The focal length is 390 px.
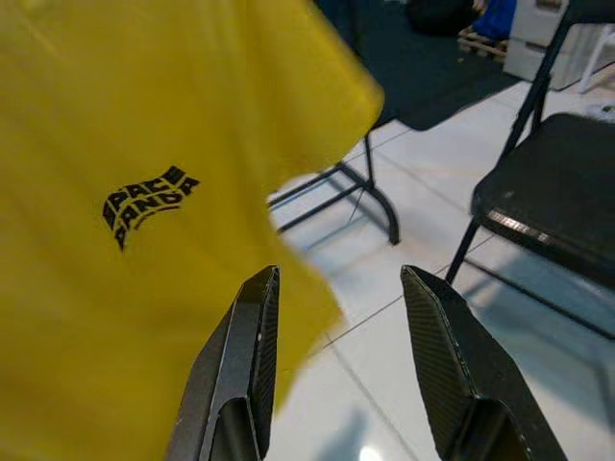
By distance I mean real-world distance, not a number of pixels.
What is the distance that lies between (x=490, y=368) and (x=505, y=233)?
0.58 meters

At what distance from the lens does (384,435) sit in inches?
28.92

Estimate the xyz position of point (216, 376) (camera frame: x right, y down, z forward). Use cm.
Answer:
(-1.6, 2.8, 7.1)

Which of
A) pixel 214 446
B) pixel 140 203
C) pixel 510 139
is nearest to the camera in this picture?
pixel 214 446

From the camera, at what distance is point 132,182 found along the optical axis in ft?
0.94

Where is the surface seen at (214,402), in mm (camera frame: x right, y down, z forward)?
(-16, 31, 67)

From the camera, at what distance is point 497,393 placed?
0.07 metres

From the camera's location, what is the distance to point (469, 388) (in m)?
0.07

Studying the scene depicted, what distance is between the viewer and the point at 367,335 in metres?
0.88

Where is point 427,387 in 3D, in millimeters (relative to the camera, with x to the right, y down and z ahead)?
(27, 37, 87)

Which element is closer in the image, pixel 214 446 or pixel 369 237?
pixel 214 446

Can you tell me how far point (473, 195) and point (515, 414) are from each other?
0.65 meters

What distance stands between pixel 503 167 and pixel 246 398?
72.9cm

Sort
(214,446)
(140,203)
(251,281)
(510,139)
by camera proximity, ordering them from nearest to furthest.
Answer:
1. (214,446)
2. (251,281)
3. (140,203)
4. (510,139)

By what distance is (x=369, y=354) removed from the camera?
845 mm

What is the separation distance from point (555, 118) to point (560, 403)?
0.57 meters

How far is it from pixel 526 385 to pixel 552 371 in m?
0.90

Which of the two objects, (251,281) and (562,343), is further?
(562,343)

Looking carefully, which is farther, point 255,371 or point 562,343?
point 562,343

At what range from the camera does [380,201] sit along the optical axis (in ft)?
3.35

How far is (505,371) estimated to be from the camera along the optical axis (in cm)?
7.2

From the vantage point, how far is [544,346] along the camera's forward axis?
0.82 m

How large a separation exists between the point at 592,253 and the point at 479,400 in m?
0.55
